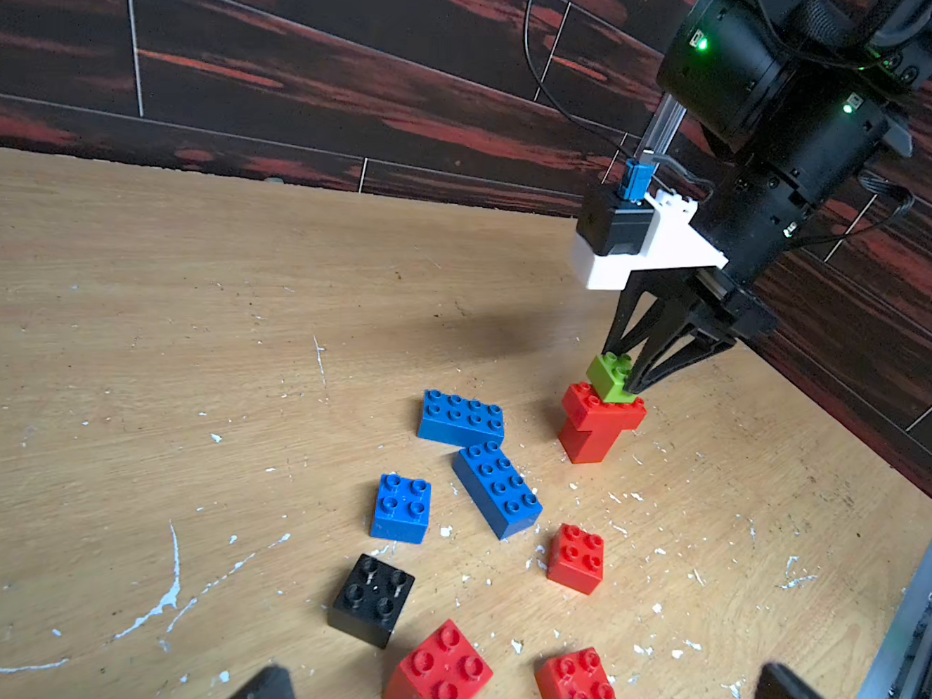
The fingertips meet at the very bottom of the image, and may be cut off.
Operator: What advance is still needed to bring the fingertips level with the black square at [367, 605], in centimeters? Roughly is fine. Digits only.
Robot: 11
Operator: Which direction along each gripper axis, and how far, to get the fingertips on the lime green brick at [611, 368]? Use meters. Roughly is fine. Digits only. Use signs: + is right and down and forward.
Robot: [+0.08, +0.04, +0.26]
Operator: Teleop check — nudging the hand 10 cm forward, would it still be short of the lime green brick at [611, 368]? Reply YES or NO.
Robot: YES
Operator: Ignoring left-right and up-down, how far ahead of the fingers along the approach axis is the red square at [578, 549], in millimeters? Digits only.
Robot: 175
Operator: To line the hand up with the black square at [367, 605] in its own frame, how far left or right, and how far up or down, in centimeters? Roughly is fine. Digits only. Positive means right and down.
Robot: [-7, +9]
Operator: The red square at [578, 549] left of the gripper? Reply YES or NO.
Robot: NO
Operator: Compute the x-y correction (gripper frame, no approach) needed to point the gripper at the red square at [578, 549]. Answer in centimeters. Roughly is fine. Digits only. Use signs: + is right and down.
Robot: [+5, +12]
